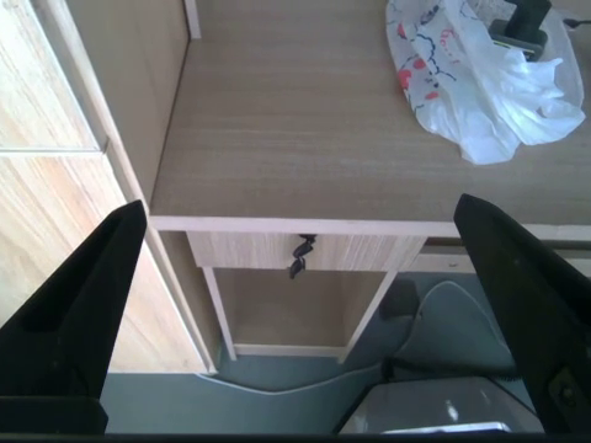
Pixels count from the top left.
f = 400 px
Given 100 cm, is the spot at pixel x=233, y=240 nearer the camera than that? Answer yes or no.

Yes

Given 40 cm, is the spot at pixel x=182, y=33 nearer the camera than that? Answer yes or no.

No

Given 20 cm, is the spot at pixel x=230, y=222 nearer the camera than that? Answer yes or no.

No

